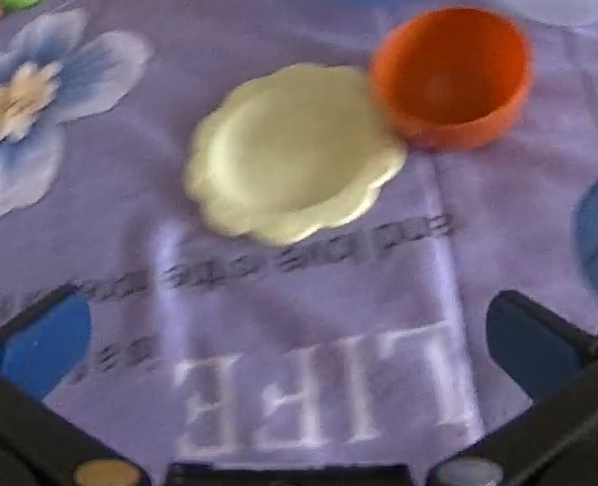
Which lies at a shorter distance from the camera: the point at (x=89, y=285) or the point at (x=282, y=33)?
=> The point at (x=89, y=285)
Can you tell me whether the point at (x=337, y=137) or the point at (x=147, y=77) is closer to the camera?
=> The point at (x=337, y=137)
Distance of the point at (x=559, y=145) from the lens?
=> 23.9 cm
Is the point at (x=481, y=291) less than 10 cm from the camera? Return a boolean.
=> False
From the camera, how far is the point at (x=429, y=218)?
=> 24.1 cm
